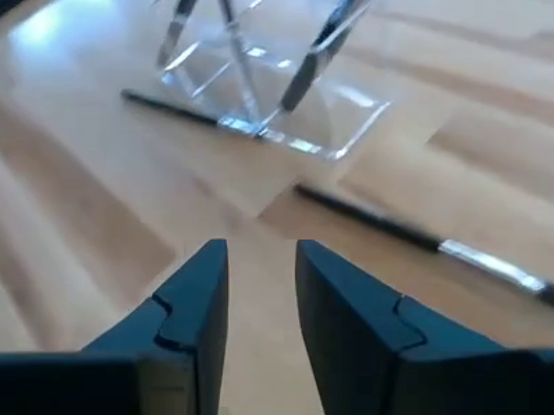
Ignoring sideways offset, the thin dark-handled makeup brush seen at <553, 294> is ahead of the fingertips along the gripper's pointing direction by 5.5 centimeters.
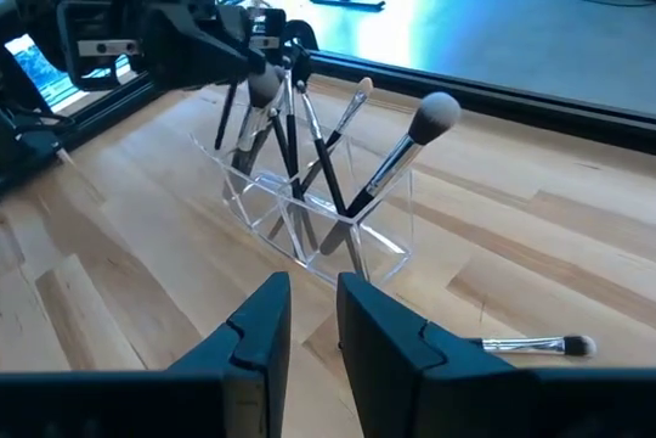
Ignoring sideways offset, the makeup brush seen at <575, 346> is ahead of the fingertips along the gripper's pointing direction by 7.6 centimeters.
